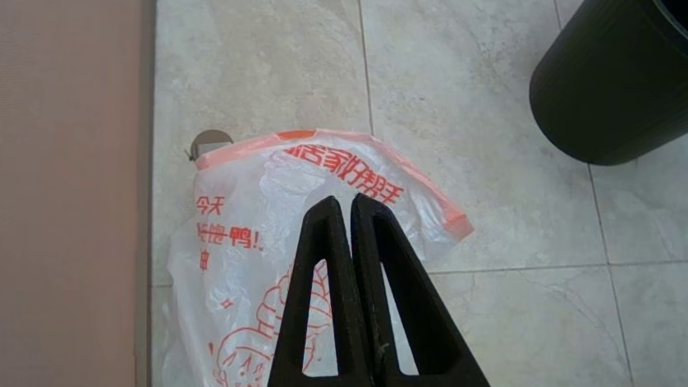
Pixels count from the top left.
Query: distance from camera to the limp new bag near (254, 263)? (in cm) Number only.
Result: 47.5
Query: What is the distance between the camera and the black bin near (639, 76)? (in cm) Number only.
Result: 60.3
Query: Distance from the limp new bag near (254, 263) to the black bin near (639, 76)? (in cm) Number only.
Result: 45.3
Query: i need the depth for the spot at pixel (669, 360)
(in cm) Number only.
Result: 71.1
